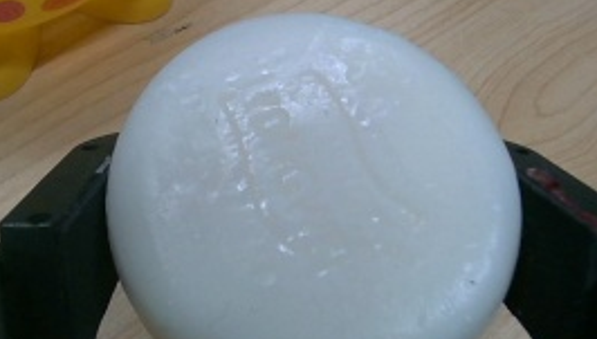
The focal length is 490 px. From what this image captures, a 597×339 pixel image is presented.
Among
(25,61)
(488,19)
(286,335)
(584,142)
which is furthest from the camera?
(488,19)

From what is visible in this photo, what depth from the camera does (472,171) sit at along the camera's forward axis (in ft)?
0.24

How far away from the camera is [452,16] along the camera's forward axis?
201 mm

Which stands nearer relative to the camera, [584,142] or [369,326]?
[369,326]

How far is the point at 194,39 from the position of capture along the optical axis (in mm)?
180

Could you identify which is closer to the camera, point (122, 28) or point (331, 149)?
point (331, 149)

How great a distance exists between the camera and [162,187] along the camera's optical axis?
0.229 feet

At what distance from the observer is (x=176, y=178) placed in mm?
70

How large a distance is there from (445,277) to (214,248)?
0.03 meters

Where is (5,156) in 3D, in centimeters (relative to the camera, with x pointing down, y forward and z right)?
(-0.4, 15.1, -9.6)

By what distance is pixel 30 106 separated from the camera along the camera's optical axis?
0.524 feet

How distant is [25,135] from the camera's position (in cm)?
15.5

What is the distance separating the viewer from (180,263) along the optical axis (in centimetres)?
6.7

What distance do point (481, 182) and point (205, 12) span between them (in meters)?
0.14

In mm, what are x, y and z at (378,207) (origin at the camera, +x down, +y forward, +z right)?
(5, 71, 11)

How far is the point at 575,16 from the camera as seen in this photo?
209 mm

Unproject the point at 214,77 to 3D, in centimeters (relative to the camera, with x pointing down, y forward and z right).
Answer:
(-1.5, 7.6, -1.3)

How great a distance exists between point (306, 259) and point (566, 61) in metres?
0.17

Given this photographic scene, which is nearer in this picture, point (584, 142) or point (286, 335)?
point (286, 335)

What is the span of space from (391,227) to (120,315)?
0.318 feet

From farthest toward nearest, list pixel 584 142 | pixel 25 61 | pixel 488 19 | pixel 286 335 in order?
pixel 488 19, pixel 584 142, pixel 25 61, pixel 286 335
